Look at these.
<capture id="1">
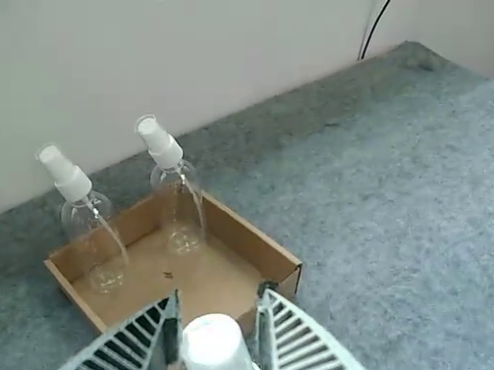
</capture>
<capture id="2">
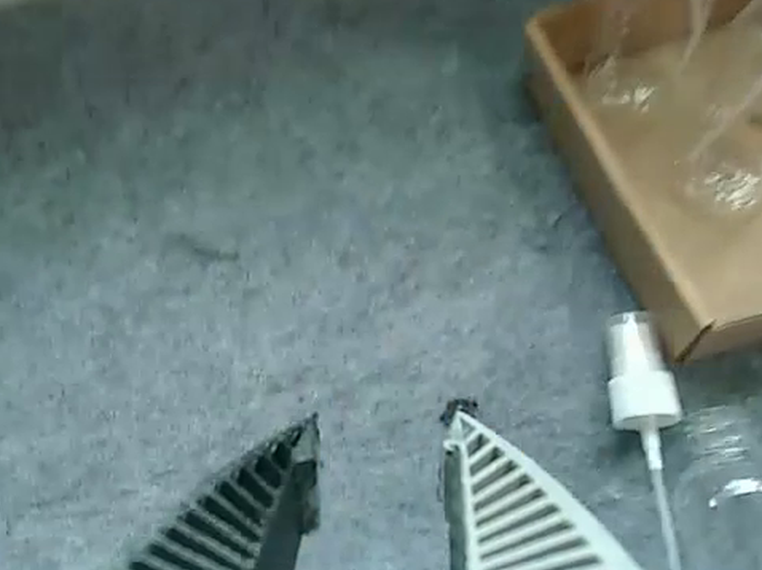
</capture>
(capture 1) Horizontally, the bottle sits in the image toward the left.
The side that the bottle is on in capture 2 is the right.
